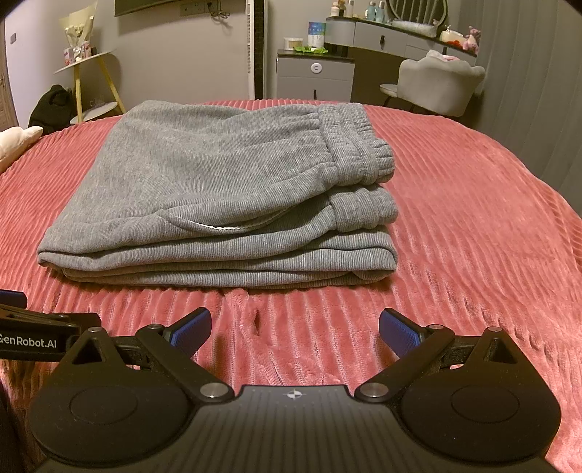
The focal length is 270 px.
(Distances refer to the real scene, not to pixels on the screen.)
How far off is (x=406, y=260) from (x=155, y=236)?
191 mm

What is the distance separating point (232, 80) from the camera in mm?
1588

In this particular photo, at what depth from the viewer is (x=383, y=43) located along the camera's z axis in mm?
1122

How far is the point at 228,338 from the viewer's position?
0.523 ft

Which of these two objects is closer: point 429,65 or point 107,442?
point 107,442

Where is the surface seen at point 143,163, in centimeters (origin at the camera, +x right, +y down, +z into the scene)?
(-13.6, -7.5, 21.7)

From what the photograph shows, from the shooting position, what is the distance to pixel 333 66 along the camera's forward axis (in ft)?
3.991

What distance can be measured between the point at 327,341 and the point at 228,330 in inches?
2.44

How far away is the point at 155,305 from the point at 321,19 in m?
1.850

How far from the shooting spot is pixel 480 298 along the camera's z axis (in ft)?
0.604

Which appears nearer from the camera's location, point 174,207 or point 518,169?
point 174,207

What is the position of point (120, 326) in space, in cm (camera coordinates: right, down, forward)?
(-12.5, 5.8, 16.5)

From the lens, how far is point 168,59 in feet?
4.635

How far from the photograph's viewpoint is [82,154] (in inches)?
15.58

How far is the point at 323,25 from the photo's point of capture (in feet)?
4.196

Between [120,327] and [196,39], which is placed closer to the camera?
[120,327]

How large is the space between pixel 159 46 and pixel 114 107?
0.525 metres

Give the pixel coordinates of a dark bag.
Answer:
(50, 108)
